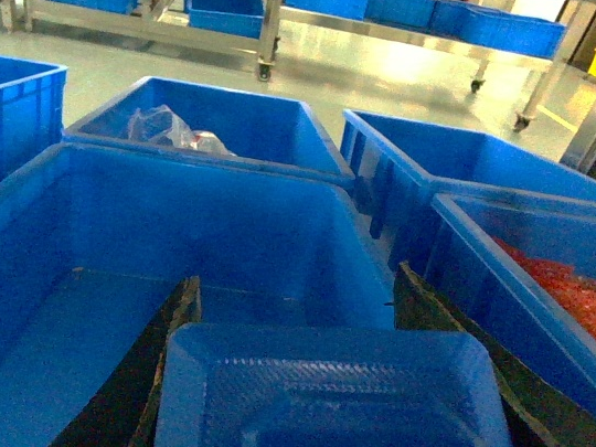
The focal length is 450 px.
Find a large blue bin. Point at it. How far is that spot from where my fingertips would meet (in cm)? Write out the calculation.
Where the fingertips would meet: pixel (295, 293), depth ≈ 10.0 cm
Large blue bin: pixel (242, 385), depth ≈ 5.9 cm
Ahead = object depth − fingertip depth = 5.9 − 10.0 = -4.1 cm
Right of the fingertips ≈ -1.1 cm
Down from the fingertips ≈ 0.3 cm
Straight-line distance = √(ahead² + right² + down²) = √((-4.1)² + (-1.1)² + 0.3²) = 4.3 cm
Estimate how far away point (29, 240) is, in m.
0.41
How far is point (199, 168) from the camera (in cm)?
49.7
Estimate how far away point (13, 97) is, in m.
0.71
